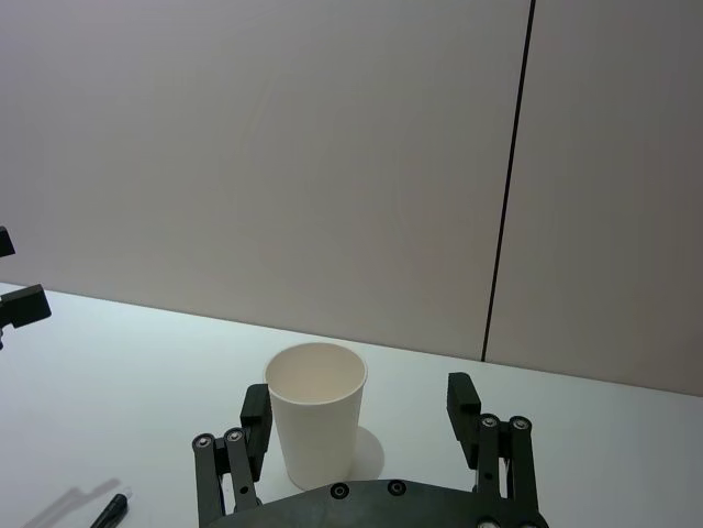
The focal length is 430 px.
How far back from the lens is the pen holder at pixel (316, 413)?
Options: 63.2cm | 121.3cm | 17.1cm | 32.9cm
32.9cm

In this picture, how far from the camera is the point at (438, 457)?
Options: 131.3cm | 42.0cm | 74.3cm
42.0cm

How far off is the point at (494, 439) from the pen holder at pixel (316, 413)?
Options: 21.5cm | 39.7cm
21.5cm

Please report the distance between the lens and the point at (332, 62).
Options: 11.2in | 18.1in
18.1in

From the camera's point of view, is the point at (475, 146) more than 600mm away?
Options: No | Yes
No

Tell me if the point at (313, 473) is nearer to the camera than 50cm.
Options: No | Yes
Yes

